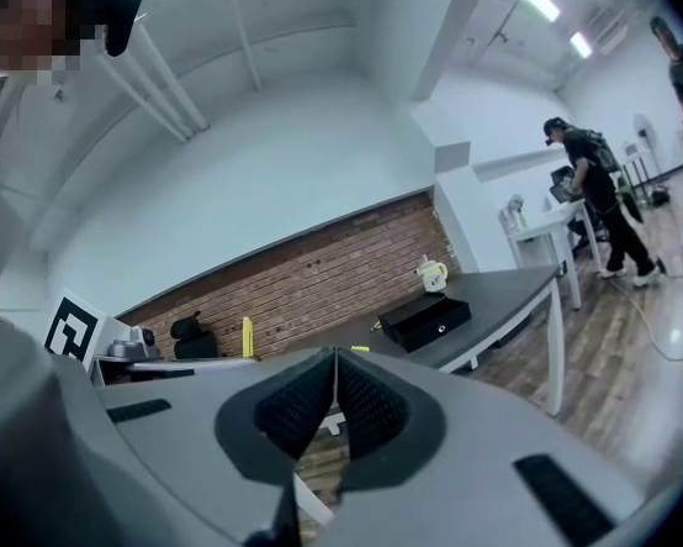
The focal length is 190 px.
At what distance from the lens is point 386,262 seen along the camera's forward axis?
1360mm

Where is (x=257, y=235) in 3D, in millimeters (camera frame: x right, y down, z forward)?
(-577, -258, 1180)

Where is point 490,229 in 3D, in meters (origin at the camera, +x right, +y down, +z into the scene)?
(1.168, -0.327, 1.221)

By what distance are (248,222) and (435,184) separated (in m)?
1.42

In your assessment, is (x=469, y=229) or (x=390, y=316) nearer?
(x=390, y=316)

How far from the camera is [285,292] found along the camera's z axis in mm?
1304

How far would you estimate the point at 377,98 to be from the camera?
130.6 cm

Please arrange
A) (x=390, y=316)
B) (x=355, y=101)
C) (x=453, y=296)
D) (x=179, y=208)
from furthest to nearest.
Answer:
(x=355, y=101)
(x=179, y=208)
(x=453, y=296)
(x=390, y=316)

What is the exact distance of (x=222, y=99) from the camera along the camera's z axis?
1204 mm

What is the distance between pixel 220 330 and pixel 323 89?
2301mm

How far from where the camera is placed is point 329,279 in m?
1.33

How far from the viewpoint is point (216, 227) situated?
1.16 meters

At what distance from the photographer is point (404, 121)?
46.04 inches

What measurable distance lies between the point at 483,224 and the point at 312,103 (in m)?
1.76

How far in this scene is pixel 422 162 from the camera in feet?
4.16

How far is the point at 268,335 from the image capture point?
127.9 cm

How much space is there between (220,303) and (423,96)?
2323 mm

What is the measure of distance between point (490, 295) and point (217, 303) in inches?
65.01

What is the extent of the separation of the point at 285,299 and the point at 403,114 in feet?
5.58

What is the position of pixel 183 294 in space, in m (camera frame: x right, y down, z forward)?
(-1.297, 0.194, 1.240)

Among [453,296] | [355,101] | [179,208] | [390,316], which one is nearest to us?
[390,316]

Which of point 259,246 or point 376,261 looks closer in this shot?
point 259,246
